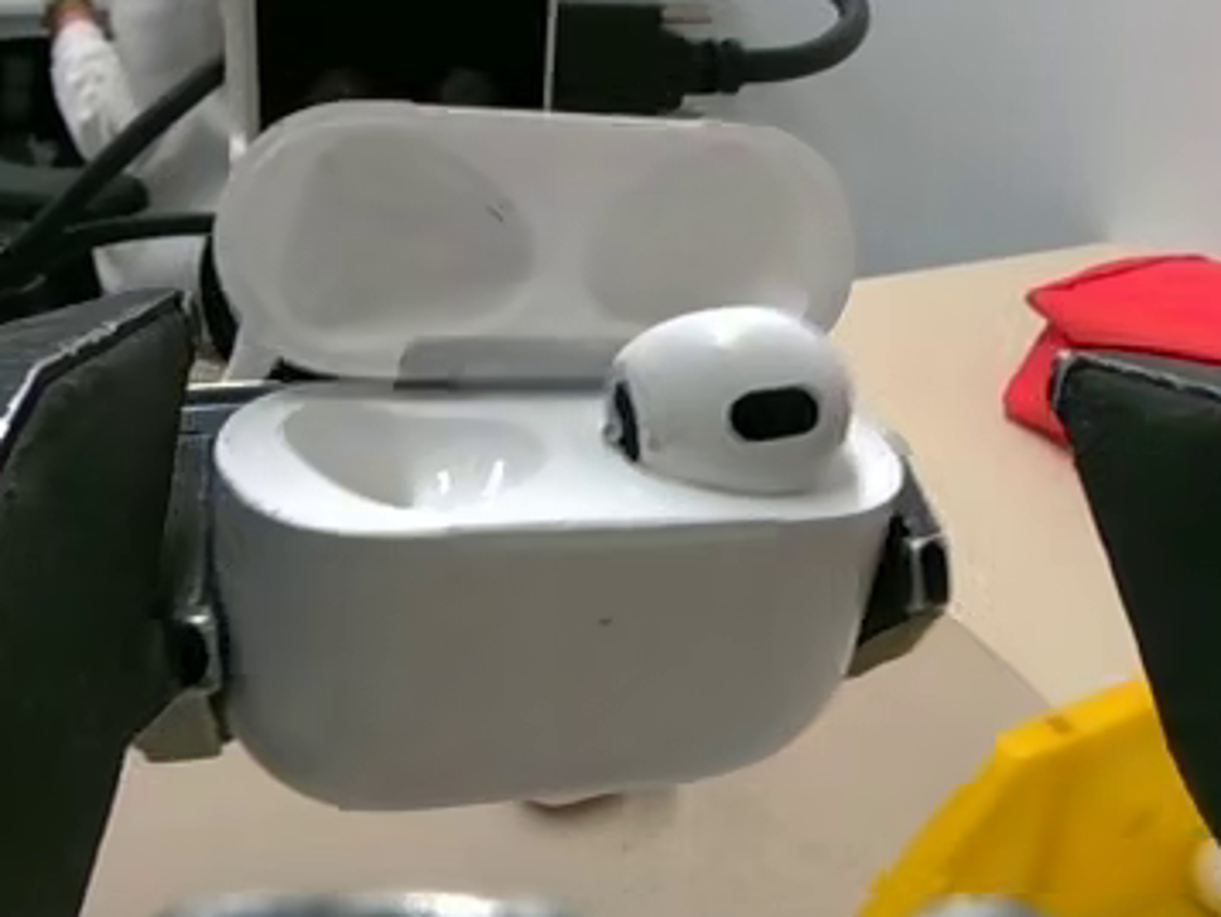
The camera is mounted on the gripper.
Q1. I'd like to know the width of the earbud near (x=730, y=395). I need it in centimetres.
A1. 1.8 centimetres.

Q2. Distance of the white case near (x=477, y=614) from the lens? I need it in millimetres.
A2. 96 millimetres.

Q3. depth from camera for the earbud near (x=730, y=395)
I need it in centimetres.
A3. 10.0 centimetres.

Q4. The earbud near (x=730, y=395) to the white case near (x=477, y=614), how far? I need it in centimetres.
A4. 2.4 centimetres.

